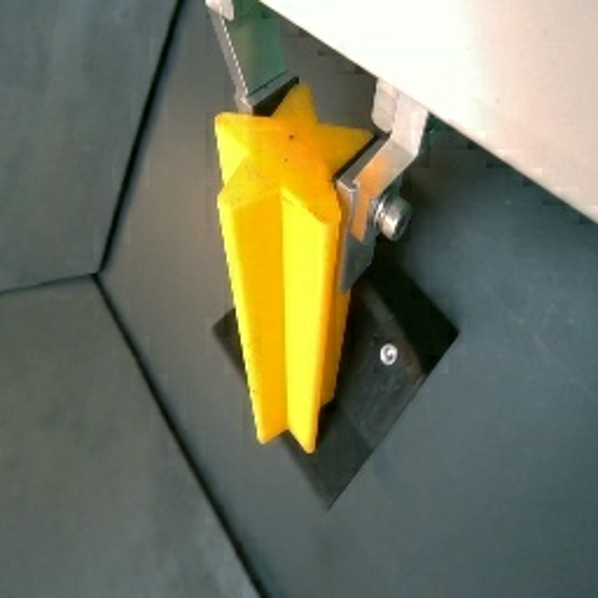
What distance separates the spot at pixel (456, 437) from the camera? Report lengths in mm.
About 208 mm
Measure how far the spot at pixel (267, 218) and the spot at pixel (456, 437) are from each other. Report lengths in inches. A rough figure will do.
About 6 in
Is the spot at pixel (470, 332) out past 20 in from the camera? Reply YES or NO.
NO
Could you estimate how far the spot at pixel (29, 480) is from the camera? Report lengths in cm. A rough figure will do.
About 33 cm
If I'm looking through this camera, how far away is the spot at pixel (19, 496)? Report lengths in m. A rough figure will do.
About 0.33 m
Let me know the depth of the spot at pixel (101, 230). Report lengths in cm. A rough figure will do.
About 37 cm
